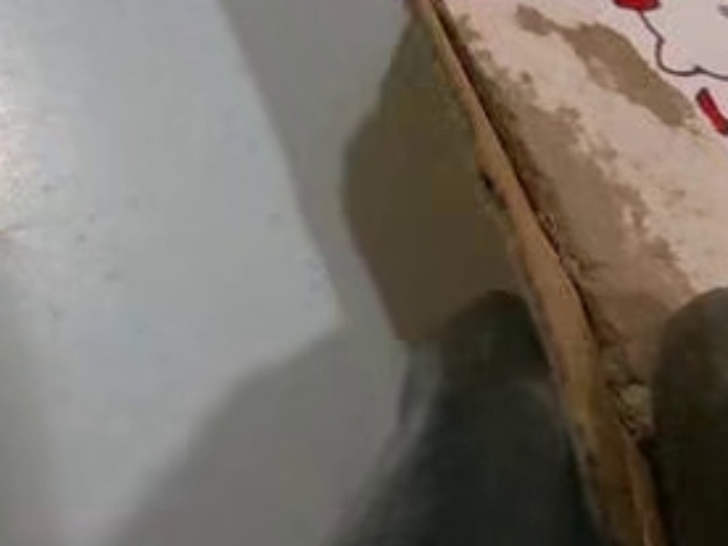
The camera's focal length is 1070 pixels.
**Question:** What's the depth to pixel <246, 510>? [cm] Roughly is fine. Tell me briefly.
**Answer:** Approximately 10cm.

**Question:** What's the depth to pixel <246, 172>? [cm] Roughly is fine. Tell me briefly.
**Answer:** Approximately 12cm.

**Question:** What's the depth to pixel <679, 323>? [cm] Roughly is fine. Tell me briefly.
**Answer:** Approximately 10cm.

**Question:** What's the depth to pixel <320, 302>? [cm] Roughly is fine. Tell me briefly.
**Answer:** Approximately 11cm.

